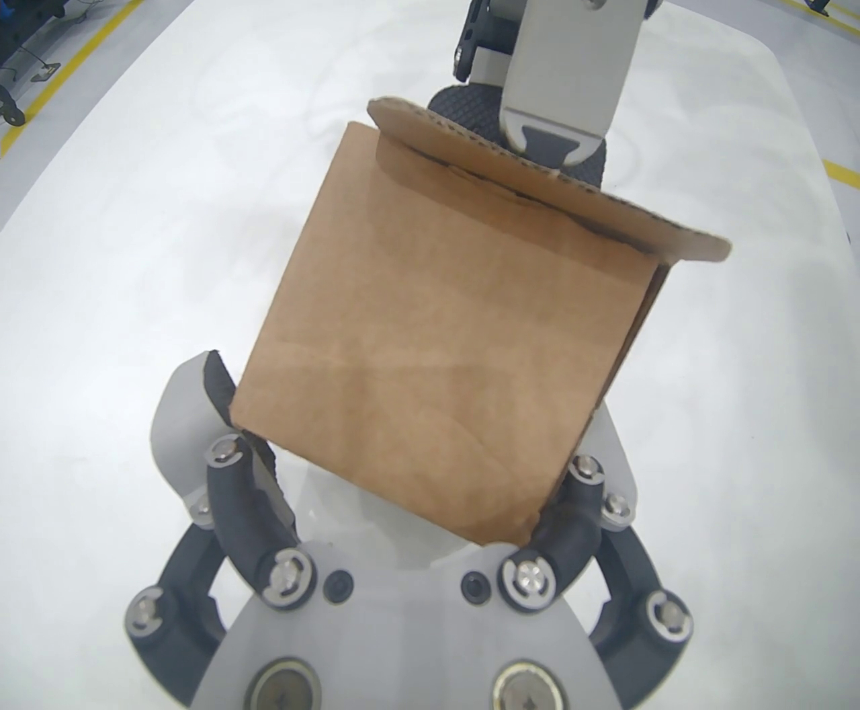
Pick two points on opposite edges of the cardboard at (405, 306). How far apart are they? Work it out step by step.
Physical size ≈ 8.2 cm
Endpoints: (292, 257), (603, 393)
Size in pixels = √((603 - 292)² + (393 - 257)²) = 339 px
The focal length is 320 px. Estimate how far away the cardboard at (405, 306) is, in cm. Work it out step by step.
Depth = focal length × physical size / size in pixels = 320 × 8.2 / 339 = 7.7 cm
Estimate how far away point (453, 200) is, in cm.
7.5
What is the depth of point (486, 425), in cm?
7.7
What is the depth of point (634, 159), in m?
0.217
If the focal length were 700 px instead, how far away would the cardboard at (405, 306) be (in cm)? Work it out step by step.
Depth = focal length × physical size / size in pixels = 700 × 8.2 / 339 = 16.9 cm
